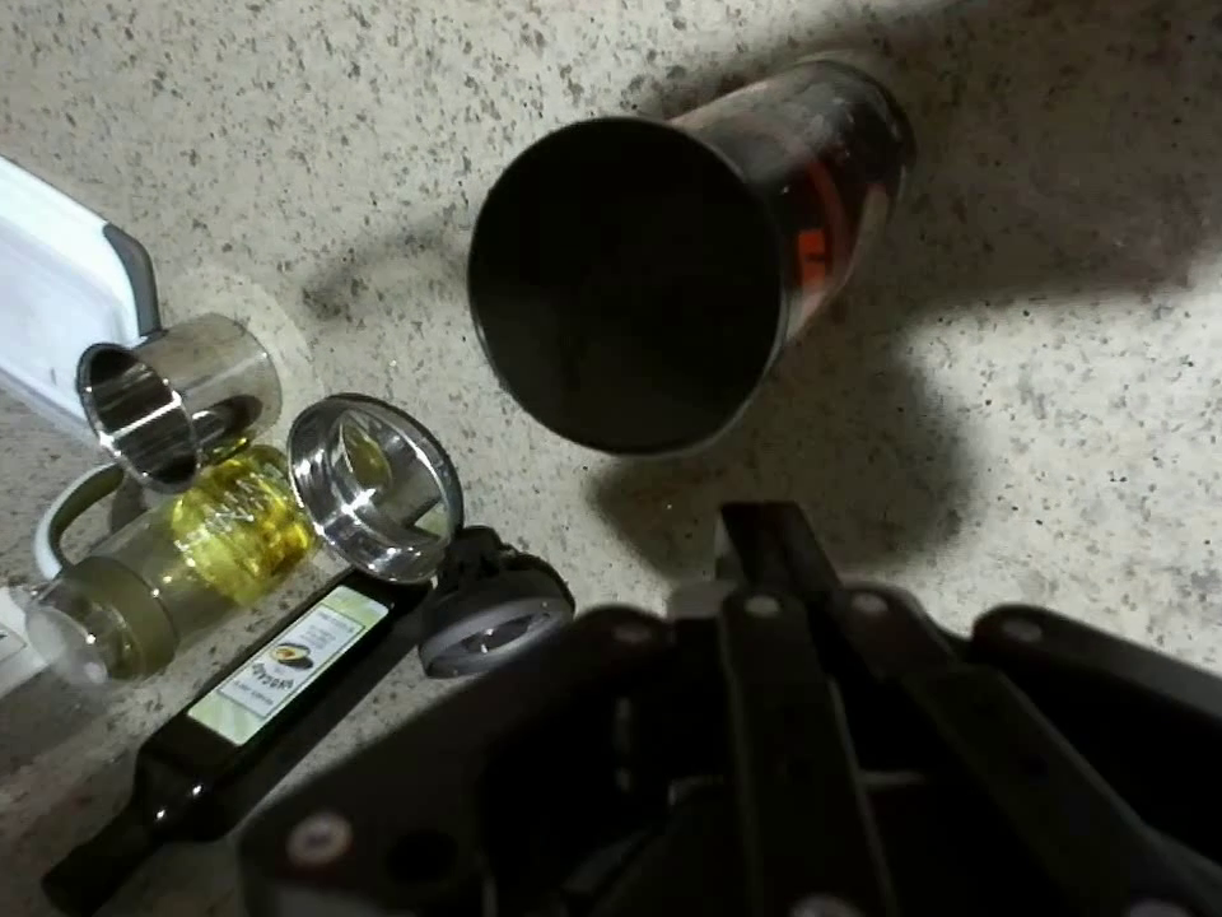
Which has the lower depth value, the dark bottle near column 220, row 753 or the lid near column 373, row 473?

the dark bottle

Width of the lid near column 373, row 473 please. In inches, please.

5.0 in

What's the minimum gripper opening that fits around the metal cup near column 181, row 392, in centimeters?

12.0 cm

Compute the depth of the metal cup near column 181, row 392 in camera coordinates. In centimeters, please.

58.2 cm

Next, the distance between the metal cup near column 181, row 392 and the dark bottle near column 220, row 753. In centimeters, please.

22.1 cm

